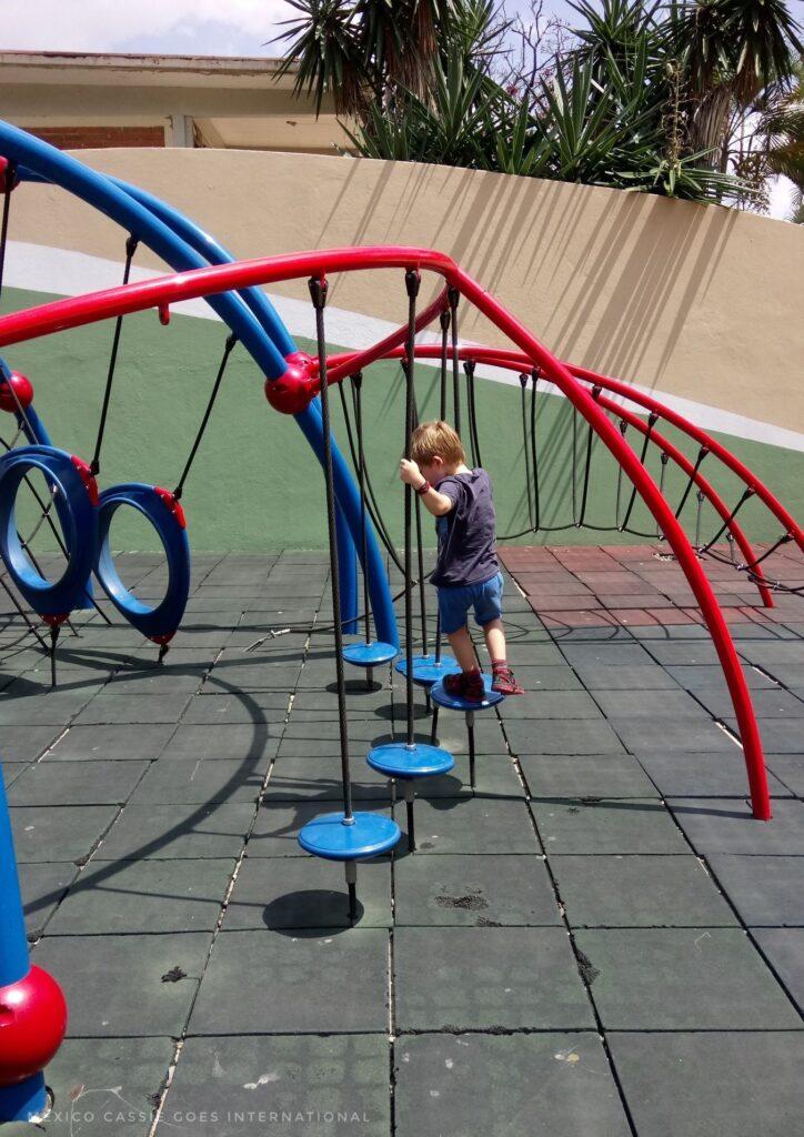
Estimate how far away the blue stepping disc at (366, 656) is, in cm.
486.3
